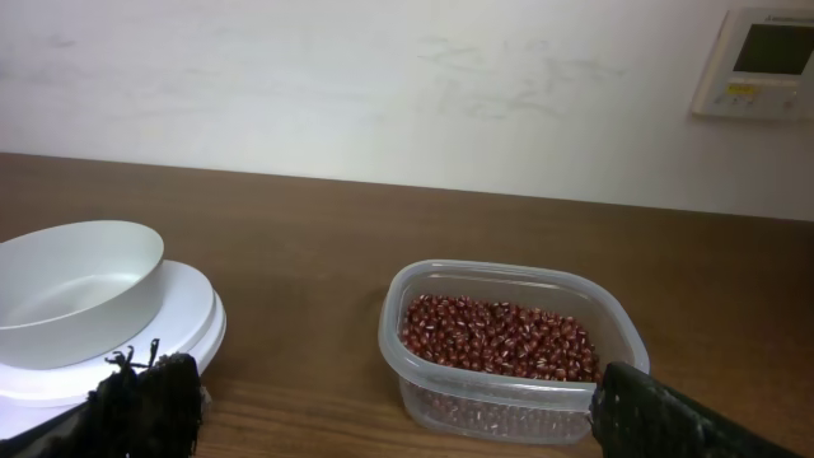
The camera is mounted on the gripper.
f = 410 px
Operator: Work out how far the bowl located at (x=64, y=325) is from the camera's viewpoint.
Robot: The bowl located at (x=64, y=325) has a depth from the camera of 22.9 centimeters.
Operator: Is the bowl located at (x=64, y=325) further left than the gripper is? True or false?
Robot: True.
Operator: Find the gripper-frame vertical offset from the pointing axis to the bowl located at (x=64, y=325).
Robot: For the arm to point straight at the bowl located at (x=64, y=325), its up/down shift in gripper coordinates is 7.3 centimeters down.
